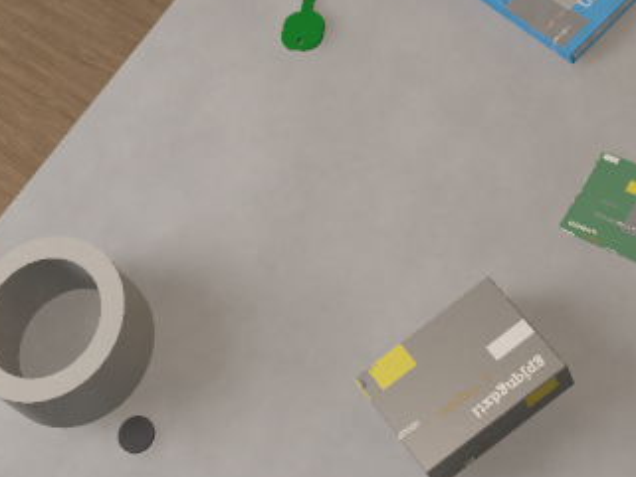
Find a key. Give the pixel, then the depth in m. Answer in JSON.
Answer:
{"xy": [304, 26], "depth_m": 0.961}

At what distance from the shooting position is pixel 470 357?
0.809 meters

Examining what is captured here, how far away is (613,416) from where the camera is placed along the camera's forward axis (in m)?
0.806

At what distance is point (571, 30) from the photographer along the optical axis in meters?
0.897

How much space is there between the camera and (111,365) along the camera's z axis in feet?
2.815

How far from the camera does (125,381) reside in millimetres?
878

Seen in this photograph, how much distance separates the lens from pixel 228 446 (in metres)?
0.859

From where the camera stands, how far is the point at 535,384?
0.793m

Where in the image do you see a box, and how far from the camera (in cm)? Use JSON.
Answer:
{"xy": [464, 381], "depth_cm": 80.5}

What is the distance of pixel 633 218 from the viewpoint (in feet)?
2.783
